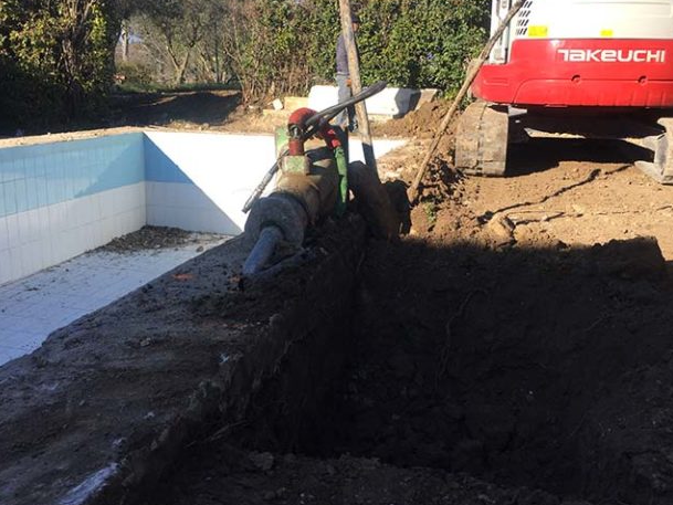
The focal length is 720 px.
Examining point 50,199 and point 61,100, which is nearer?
point 50,199

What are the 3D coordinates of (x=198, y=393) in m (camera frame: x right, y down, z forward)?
(-0.48, 0.49, 2.47)

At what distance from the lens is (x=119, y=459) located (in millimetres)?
2025

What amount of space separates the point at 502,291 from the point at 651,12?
3.34 m

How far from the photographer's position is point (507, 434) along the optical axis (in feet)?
12.5

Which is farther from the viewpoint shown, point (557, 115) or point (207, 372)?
point (557, 115)

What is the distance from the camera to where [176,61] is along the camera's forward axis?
22.0m

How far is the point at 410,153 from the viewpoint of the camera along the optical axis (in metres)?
7.77

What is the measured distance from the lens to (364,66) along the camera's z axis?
13.7m

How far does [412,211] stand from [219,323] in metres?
2.64

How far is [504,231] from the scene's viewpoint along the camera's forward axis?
490 cm

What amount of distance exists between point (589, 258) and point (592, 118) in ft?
11.7

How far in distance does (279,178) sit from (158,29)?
18410mm

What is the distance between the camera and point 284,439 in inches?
131

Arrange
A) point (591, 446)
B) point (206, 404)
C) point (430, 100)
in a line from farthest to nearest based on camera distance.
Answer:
point (430, 100), point (591, 446), point (206, 404)

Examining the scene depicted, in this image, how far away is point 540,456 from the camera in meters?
3.48

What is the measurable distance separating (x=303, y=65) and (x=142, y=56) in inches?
456

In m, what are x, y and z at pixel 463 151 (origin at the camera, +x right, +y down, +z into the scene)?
(1.19, -0.95, 6.70)

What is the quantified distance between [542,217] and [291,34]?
10.0 m

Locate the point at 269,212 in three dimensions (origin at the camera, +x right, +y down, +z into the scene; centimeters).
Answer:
(-37, -22, 390)

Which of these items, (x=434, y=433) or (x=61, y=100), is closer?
(x=434, y=433)

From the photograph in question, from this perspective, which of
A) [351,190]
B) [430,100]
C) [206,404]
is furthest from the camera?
[430,100]

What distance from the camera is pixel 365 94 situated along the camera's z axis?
177 inches
